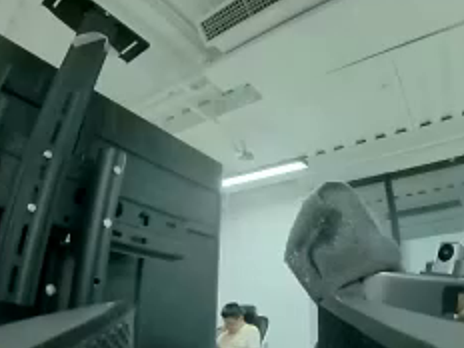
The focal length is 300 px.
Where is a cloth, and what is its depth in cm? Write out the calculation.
Position in the image: (339, 245)
Opposite edges: (302, 206), (361, 279)
Apparent size = sqrt((361 - 302)^2 + (279 - 206)^2) = 94 px
Physical size: about 6.7 cm
Distance = focal length * physical size / apparent size = 300 * 6.7 / 94 = 21.4 cm
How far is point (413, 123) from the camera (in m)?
2.969
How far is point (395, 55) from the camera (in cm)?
174.3
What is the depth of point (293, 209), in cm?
392.7
